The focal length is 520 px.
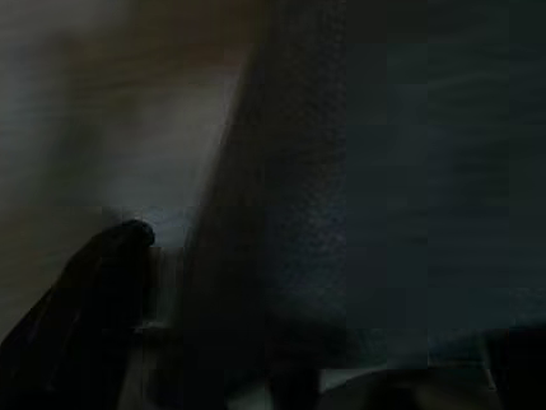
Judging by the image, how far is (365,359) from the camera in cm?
7.6

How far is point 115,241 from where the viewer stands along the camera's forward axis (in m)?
0.095

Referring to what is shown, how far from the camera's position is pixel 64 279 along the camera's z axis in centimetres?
8.5

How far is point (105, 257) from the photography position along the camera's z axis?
8.9cm

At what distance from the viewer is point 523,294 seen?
7.5cm

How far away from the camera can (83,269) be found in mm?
87

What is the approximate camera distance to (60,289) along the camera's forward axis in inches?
3.24
